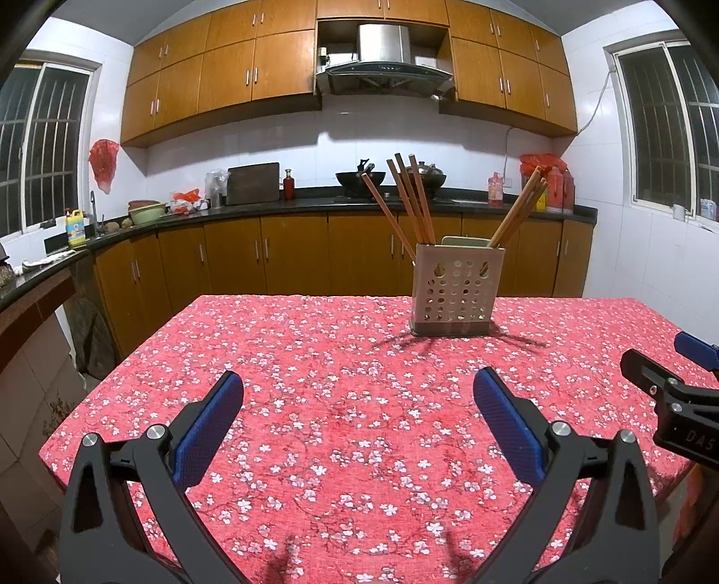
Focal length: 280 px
Not the pixel distance, the real one: how far is the point at (355, 393) from the point at (323, 419)? No need to be exact. Answer: around 5 centimeters
Need depth of the point at (318, 161) from the camera. No need to be exact. Answer: around 185 centimeters
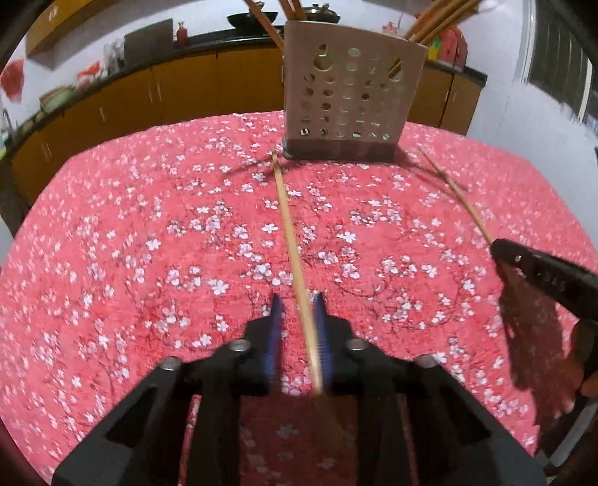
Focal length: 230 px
Not the pixel distance, the real one: how far is the point at (224, 216) from the point at (447, 113)? No need to be exact. Answer: around 189 centimeters
Need depth of the point at (224, 216) from the camera. No need to be exact. Answer: around 17 centimeters
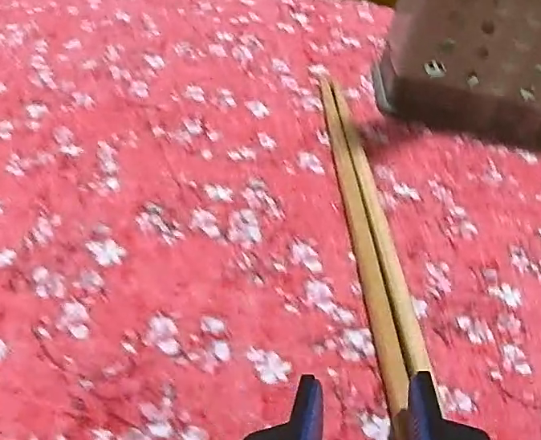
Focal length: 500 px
Not the pixel distance, the real one: how far is the point at (525, 6) from the point at (48, 34)? No need to be exact. Answer: around 26 centimeters
Need depth of the point at (525, 6) from the camera. No need to be exact. Answer: around 19 centimeters
